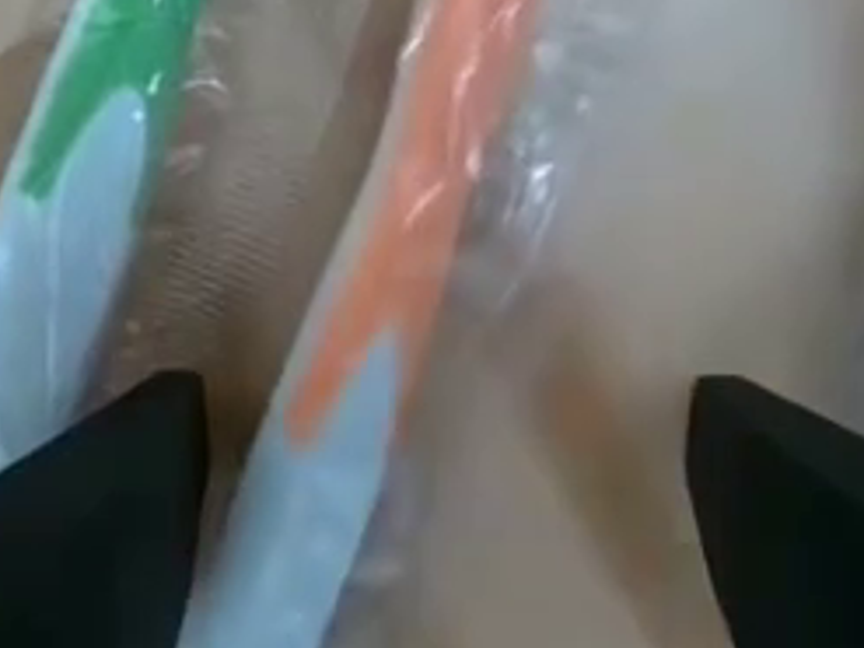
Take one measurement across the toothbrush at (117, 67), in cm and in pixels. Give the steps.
True span ≈ 1.0 cm
Endpoints: (60, 47), (175, 89)
Span in pixels = √((175 - 60)² + (89 - 47)²) = 122 px
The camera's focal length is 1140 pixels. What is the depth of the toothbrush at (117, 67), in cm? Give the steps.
Depth = focal length × true span / span in pixels = 1140 × 1.0 / 122 = 9.3 cm
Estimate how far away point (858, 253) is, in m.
0.105
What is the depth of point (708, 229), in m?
0.104
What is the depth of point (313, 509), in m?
0.099
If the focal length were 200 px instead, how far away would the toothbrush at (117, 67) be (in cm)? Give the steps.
Depth = focal length × true span / span in pixels = 200 × 1.0 / 122 = 1.6 cm
